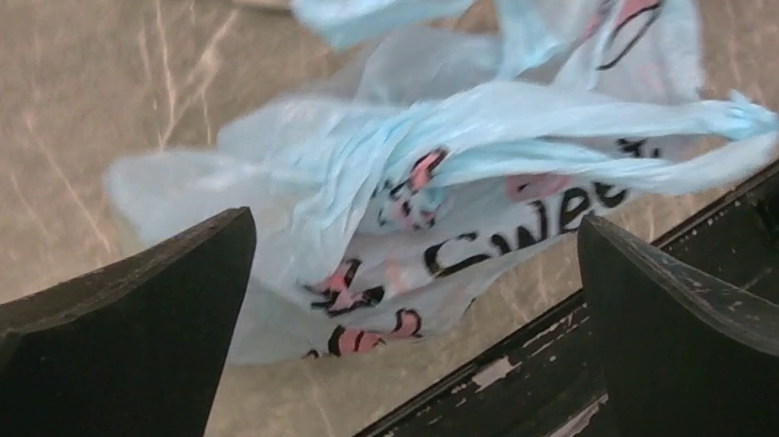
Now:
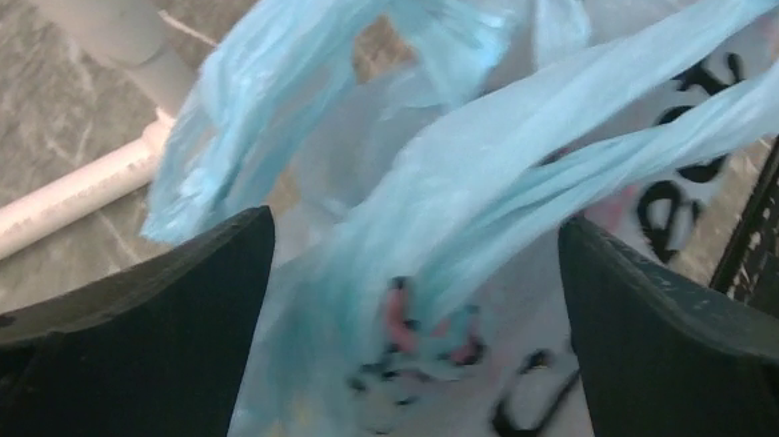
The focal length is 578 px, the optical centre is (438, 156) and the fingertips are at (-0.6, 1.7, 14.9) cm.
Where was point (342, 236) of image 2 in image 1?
[424, 109]
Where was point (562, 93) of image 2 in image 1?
[578, 108]
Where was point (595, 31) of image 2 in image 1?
[595, 89]
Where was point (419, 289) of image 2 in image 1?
[446, 162]
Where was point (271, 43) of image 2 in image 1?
out of view
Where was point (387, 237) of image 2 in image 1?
[447, 125]
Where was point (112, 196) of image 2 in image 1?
out of view
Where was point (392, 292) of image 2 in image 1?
[435, 155]
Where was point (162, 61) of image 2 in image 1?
out of view
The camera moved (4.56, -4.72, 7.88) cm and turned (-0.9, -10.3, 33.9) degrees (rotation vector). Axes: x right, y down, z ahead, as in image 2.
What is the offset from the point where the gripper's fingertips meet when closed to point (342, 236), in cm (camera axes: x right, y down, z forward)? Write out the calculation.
Match in image 1: (424, 109)
Lens distortion: small
Without the rotation = (424, 109) rotated by (0.9, 10.3, -33.9) degrees = (496, 86)
Disparity in x = 496 - 342 = 154 px
Pixels from centre = 496 - 438 = 58 px
Depth = (focal length * move right - pixels from centre * move ahead) / disparity = (578 * 4.56 - 58 * 7.88) / 154 = (2635.68 - 457.04) / 154 = 2178.64 / 154 = 14.1 cm
Right of the camera = (x - centre x) * depth / focal length = (342 - 438) * 14.1 / 578 = -2.3 cm
Down from the camera = (y - centre y) * depth / focal length = (236 - 156) * 14.1 / 578 = 2.0 cm
Offset = (right, down, depth) - fingertips = (-2.3, 2.0, 14.1) - (-0.6, 1.7, 14.9) = (-1.7, 0.3, -0.8) cm
Between the fingers? yes
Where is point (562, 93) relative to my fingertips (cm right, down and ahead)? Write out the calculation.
Match in image 1: (578, 108)
Lens distortion: small
Without the rotation = (578, 108) rotated by (0.9, 10.3, -33.9) degrees = (631, -9)
Disparity in y = -9 - 93 = -102 px
Pixels from centre = -9 - 156 = -165 px
Depth = (focal length * move down - pixels from centre * move ahead) / disparity = (578 * (-4.72) - (-165) * 7.88) / (-102) = (-2728.16 - (-1300.2)) / (-102) = -1427.96 / (-102) = 14.0 cm
Right of the camera = (x - centre x) * depth / focal length = (562 - 438) * 14.0 / 578 = 3.0 cm
Down from the camera = (y - centre y) * depth / focal length = (93 - 156) * 14.0 / 578 = -1.5 cm
Offset = (right, down, depth) - fingertips = (3.0, -1.5, 14.0) - (-0.6, 1.7, 14.9) = (3.6, -3.2, -0.9) cm
Between the fingers? no
